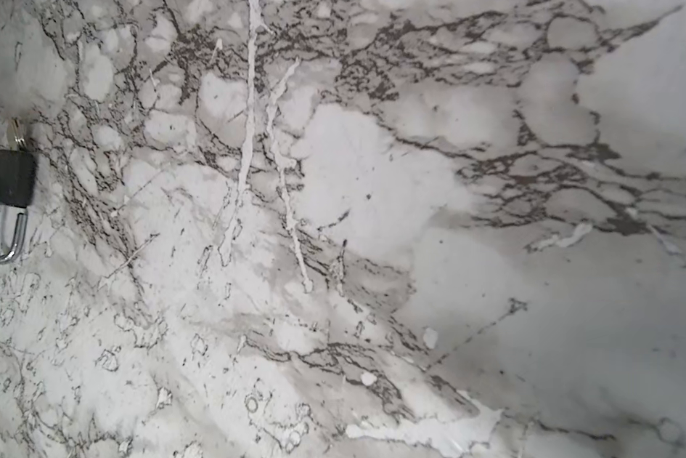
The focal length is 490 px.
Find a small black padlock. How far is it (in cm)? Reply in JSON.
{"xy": [14, 163], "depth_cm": 26.3}
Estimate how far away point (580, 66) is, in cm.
12.9
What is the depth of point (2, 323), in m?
0.279
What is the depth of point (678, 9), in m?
0.118
